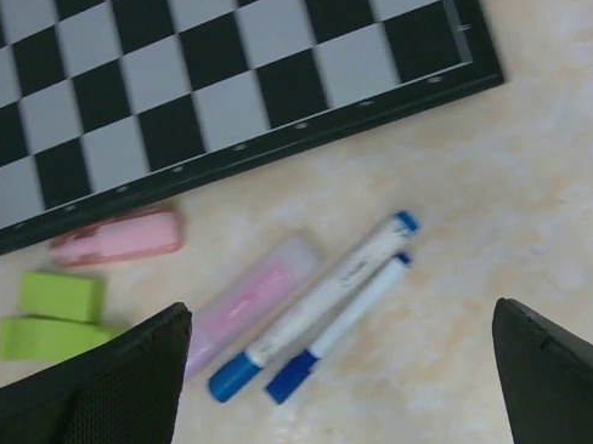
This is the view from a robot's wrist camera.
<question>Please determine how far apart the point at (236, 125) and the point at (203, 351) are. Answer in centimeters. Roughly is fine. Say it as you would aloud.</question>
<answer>twelve centimetres</answer>
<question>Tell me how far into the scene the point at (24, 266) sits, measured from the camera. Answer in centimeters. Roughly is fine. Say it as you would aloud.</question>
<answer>thirty-five centimetres</answer>
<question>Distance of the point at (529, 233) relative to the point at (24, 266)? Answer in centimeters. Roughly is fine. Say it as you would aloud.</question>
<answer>thirty centimetres</answer>
